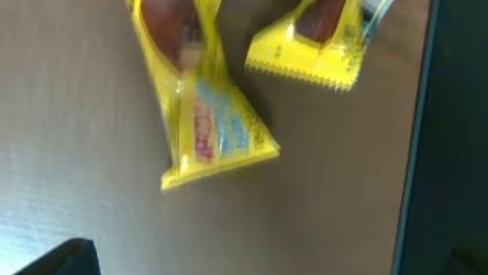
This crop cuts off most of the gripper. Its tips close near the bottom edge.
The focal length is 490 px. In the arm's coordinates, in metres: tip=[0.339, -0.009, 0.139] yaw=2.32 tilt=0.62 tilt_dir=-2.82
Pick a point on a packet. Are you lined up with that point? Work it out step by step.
Packet: pixel (311, 47)
Spot straight below the gripper: (175, 191)
Error right in the image ≈ 0.058 m
Error up in the image ≈ 0.068 m
Image right, in the arm's axes = (cos(yaw), sin(yaw)) = (cos(2.32), sin(2.32)) = (-0.681, 0.732)
Image up, in the arm's axes = (-sin(yaw), cos(yaw)) = (-0.732, -0.681)
Move = error right × image right + error up × image up = 0.058 × (-0.681, 0.732) + 0.068 × (-0.732, -0.681) = (-0.089, -0.004) m
Goal = tip + move = (0.339, -0.009) + (-0.089, -0.004) = (0.250, -0.013) m
Distance to move = √((-0.089)² + (-0.004)²) = 0.089 m
Lined up (within 0.02 m)? 0.089 ≥ 0.02, so no
